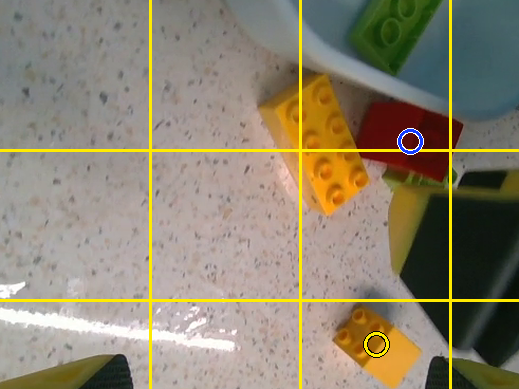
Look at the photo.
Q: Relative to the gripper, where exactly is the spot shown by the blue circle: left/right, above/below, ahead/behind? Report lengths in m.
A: right by 0.063; up by 0.019; forward by 0.130
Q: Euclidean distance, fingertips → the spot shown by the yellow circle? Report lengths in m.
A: 0.167
